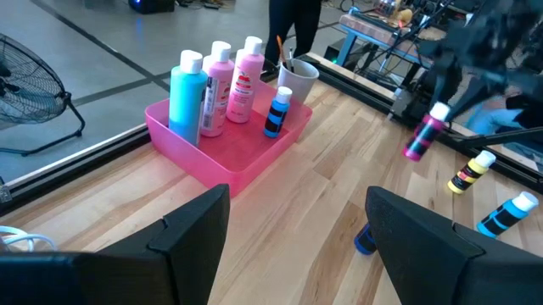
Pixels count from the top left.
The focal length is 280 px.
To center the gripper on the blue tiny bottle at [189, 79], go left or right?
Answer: Left.
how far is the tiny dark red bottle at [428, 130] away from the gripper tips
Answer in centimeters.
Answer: 40.9 cm.
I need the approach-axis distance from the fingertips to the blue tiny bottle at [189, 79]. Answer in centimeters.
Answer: 28.0 cm.
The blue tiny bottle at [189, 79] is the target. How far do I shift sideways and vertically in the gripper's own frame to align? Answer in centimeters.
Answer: Left 12.2 cm, up 2.5 cm.
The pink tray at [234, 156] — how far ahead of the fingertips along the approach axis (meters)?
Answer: 0.355 m.
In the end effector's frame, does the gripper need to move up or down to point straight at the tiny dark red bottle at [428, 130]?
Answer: Down.
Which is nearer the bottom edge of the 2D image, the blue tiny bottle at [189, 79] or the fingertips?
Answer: The fingertips.
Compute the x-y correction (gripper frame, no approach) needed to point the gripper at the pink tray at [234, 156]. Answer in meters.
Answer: Left 0.079 m, down 0.112 m.
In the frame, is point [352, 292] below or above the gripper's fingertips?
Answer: Below.
